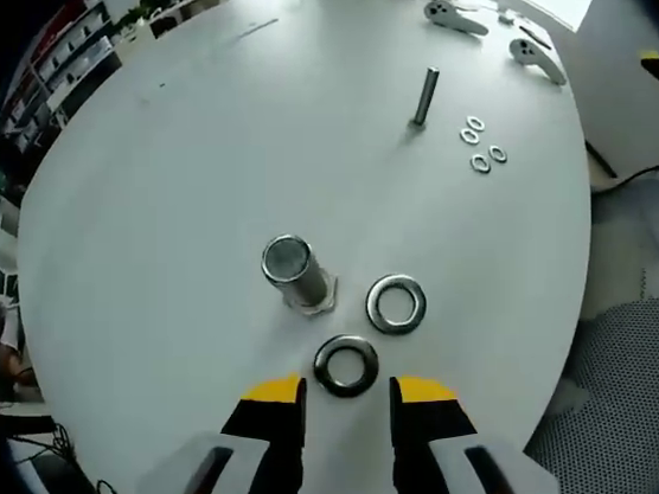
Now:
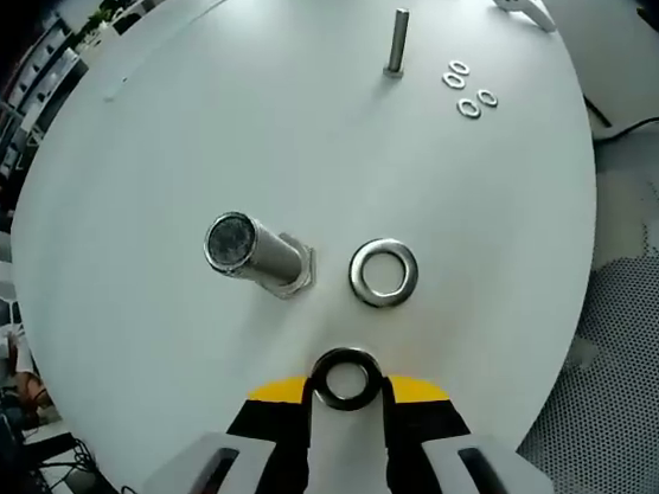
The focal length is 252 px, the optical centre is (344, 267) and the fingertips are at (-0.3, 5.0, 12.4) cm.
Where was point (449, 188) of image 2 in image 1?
[458, 235]
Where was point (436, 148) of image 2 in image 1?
[450, 199]
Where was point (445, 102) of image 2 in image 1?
[460, 156]
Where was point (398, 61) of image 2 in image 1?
[423, 115]
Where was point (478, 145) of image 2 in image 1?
[487, 197]
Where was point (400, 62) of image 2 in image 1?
[424, 116]
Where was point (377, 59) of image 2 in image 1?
[403, 110]
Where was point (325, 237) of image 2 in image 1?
[347, 268]
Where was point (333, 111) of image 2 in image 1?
[361, 155]
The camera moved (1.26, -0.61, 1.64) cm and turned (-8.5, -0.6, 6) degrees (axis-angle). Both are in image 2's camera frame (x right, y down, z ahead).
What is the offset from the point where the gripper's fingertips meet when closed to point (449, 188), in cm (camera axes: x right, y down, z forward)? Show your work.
Same point in image 1: (458, 235)
Lens distortion: noticeable, but triangulation still works here
With the camera's turn undone = (458, 235) rotated by (8.5, 0.6, -6) degrees = (459, 183)
Disparity in x = 459 - 449 = 10 px
Pixels from centre = 459 - 344 = 115 px
Depth = (focal length * move right - pixels from centre * move ahead) / disparity = (252 * 1.26 - 115 * 1.64) / 10 = (317.52 - 188.6) / 10 = 128.92 / 10 = 12.9 cm
Right of the camera: about 6.0 cm
Down from the camera: about -4.5 cm
From the fingertips = (right, down, depth) - fingertips = (6.0, -4.5, 12.9) - (-0.3, 5.0, 12.4) = (6.3, -9.5, 0.5) cm
Would closing now pinch that exact spot? no
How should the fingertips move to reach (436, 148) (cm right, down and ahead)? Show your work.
Same point in image 1: (450, 199)
Lens distortion: too large to triangulate
Estimated depth: about 13.6 cm
Right of the camera: about 5.7 cm
Down from the camera: about -7.4 cm
From the fingertips = (right, down, depth) - fingertips = (5.7, -7.4, 13.6) - (-0.3, 5.0, 12.4) = (6.0, -12.4, 1.2) cm
Would closing now pinch that exact spot? no
